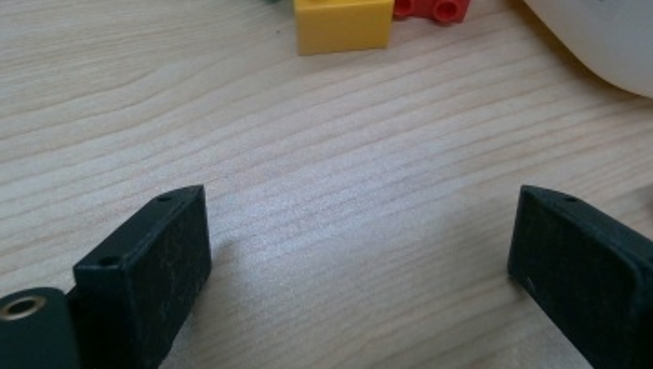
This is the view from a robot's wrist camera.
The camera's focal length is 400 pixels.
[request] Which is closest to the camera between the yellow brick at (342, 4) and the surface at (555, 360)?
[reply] the surface at (555, 360)
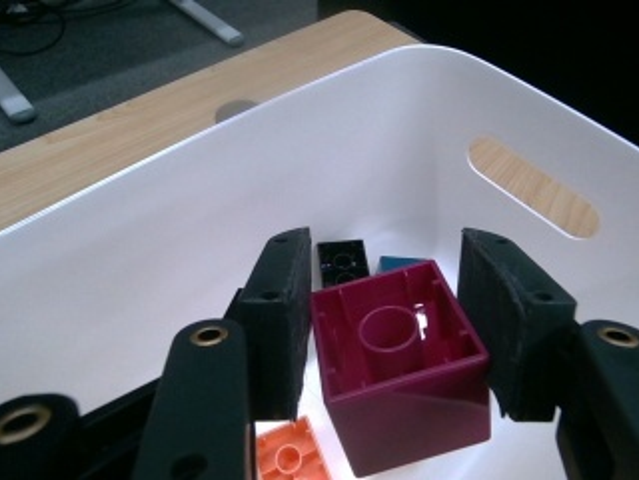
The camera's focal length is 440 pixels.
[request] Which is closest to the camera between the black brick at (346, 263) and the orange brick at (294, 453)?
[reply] the orange brick
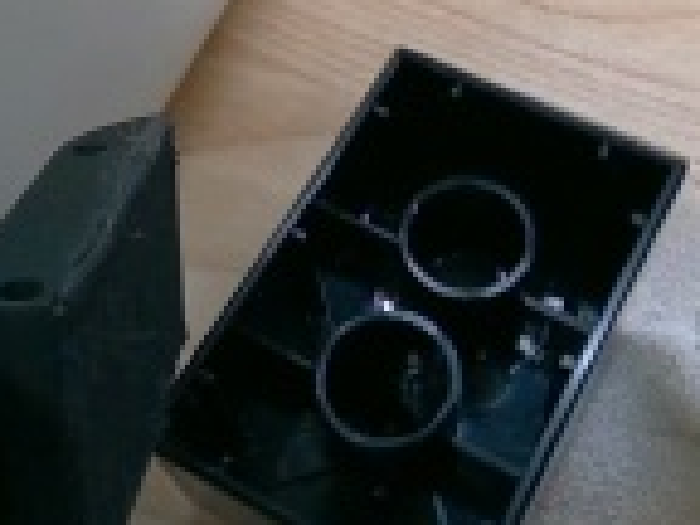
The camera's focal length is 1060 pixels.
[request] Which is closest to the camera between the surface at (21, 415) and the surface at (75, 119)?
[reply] the surface at (21, 415)
